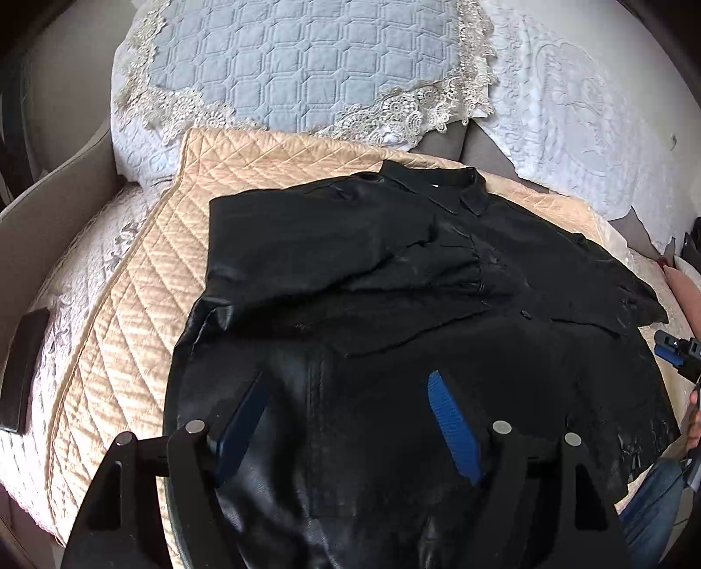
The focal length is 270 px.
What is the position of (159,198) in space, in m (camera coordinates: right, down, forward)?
(-0.303, -0.165, 0.336)

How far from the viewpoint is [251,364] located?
0.520ft

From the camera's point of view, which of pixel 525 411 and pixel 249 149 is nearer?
pixel 525 411

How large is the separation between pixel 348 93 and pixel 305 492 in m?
0.485

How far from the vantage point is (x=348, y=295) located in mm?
226

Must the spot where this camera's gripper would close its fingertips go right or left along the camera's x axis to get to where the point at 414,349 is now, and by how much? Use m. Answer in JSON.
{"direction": "right", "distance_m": 0.048}

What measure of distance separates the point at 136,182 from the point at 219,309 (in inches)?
18.59

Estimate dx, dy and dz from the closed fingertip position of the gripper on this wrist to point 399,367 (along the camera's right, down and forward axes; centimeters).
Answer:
(3.6, 1.1, 4.4)

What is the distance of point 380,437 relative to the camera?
0.143m

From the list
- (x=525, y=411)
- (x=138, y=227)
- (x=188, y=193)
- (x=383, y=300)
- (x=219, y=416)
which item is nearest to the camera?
(x=219, y=416)

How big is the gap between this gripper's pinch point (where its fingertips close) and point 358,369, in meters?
0.042

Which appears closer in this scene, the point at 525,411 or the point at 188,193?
the point at 525,411

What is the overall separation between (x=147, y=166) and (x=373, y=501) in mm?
585

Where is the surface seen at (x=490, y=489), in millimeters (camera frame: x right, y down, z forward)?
(34, 45, 46)

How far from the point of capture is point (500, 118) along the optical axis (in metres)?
0.384

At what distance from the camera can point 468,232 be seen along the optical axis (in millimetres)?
316

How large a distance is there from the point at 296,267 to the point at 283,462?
0.488ft

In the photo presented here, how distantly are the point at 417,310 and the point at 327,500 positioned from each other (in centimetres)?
15.8

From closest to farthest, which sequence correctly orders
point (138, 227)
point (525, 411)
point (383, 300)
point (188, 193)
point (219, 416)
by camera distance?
1. point (219, 416)
2. point (525, 411)
3. point (383, 300)
4. point (138, 227)
5. point (188, 193)

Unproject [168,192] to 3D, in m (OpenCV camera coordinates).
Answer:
(-0.260, -0.157, 0.309)

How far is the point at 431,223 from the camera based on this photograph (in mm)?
304

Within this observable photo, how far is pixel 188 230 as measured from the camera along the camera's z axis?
0.272m

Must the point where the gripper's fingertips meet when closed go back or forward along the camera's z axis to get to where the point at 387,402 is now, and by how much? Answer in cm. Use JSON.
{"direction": "forward", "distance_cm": 2.8}

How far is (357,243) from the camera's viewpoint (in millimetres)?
253

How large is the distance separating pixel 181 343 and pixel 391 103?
43.7cm

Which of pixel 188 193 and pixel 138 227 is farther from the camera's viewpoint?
pixel 188 193

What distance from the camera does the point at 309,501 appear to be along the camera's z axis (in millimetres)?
116
